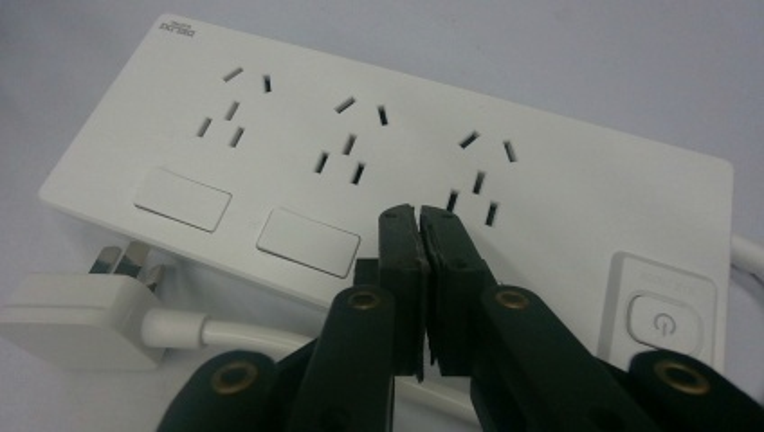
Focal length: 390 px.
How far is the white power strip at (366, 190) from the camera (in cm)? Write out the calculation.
Actual span ~ 21.0 cm
Opposite edges: (89, 119), (726, 283)
Apparent span = sqrt((726 - 89)**2 + (283 - 119)**2) = 658 px
Distance from the camera = focal length * actual span / apparent span = 390 * 21.0 / 658 = 12.4 cm
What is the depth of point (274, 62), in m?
0.143
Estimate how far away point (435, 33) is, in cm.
17.6
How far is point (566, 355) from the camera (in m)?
0.056
